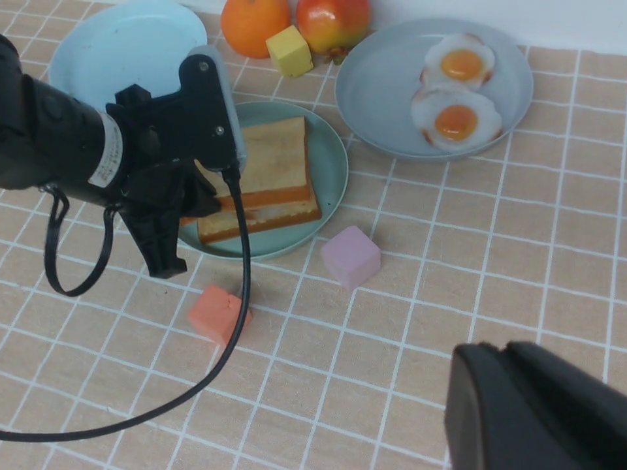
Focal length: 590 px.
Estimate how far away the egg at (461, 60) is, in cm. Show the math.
True size: about 6.8 cm
Opposite edges: (425, 56), (494, 64)
Size in pixels = sqrt((494 - 425)^2 + (64 - 56)^2) = 69 px
Depth = focal length * true size / size in pixels = 590 * 6.8 / 69 = 58.1 cm
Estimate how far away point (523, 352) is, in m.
0.102
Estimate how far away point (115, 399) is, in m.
0.490
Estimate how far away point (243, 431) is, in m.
0.459
